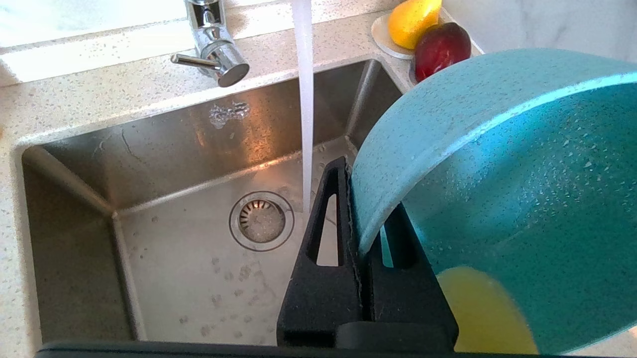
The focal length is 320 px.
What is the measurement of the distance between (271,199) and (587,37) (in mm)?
521

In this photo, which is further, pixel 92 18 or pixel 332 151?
pixel 332 151

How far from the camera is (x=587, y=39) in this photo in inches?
15.60

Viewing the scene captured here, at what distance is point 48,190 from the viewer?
1.307 feet

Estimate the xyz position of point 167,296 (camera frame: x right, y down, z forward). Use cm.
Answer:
(-24.5, 18.4, 51.1)

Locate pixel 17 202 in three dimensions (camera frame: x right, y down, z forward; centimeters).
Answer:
(-32.4, 2.2, 33.9)

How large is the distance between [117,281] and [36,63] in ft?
1.046

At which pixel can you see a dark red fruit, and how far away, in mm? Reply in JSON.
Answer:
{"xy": [442, 48], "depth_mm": 456}

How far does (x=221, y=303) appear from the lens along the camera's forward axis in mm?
517

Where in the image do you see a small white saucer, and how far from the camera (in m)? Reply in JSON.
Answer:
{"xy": [385, 42], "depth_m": 0.523}

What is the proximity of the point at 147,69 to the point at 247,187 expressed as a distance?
26.2 cm

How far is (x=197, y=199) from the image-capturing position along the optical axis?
593mm

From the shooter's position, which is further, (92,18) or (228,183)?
(228,183)

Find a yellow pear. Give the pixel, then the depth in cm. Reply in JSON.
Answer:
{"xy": [413, 19], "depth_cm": 48.9}

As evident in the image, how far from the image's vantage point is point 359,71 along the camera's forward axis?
21.29 inches

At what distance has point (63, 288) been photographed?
353 mm

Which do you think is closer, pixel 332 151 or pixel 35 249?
pixel 35 249

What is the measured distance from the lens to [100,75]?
425 mm

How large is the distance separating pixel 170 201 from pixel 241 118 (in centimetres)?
21.6

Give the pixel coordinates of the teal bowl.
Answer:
(522, 199)

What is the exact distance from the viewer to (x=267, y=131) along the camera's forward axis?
0.564 meters

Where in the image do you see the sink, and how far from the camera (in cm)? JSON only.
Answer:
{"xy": [164, 149], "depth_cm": 48.7}
